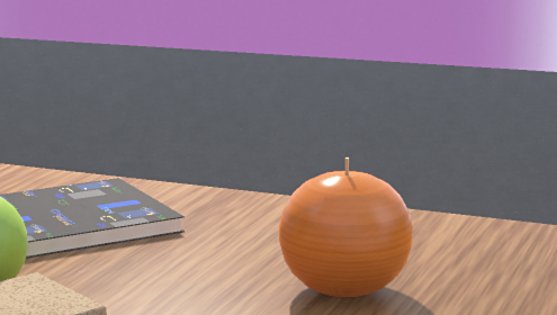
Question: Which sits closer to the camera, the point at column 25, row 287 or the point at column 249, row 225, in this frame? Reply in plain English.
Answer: Comparing the point at column 25, row 287 with the point at column 249, row 225, the nearer to the camera is the point at column 25, row 287.

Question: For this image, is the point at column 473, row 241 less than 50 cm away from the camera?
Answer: no

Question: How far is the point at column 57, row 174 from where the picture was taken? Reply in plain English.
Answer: The distance between the lens and the point at column 57, row 174 is 99.6 cm.

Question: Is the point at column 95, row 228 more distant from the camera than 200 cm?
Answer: no

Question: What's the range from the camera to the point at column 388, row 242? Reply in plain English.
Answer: The estimated depth of the point at column 388, row 242 from the camera is 69.6 cm.

